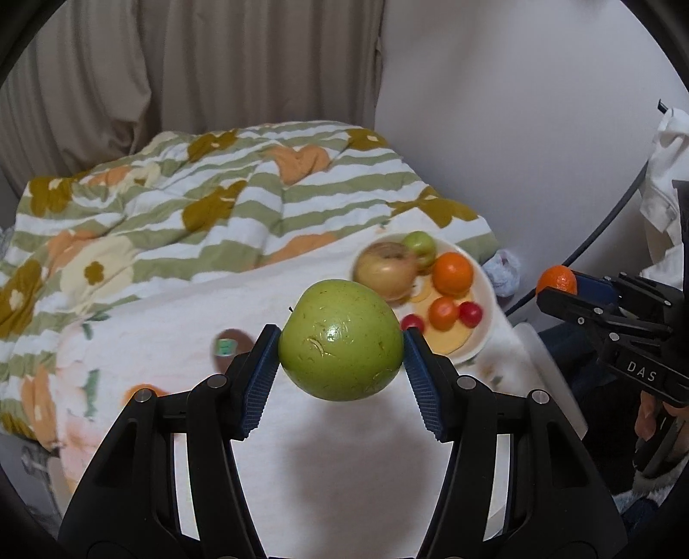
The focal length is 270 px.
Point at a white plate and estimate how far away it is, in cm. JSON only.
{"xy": [482, 290], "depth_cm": 32.8}
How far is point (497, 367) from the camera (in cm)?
27.9
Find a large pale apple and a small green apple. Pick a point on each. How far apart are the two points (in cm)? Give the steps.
Large pale apple: pixel (340, 348), depth ≈ 9.2 cm
Small green apple: pixel (417, 241), depth ≈ 33.3 cm
Gap across the image ≈ 11.3 cm
Depth gap = 33.3 − 9.2 = 24.1 cm
Distance = √(gap across the image² + depth gap²) = √(11.3² + 24.1²) = 26.6 cm
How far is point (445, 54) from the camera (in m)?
0.69
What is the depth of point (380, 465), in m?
0.20
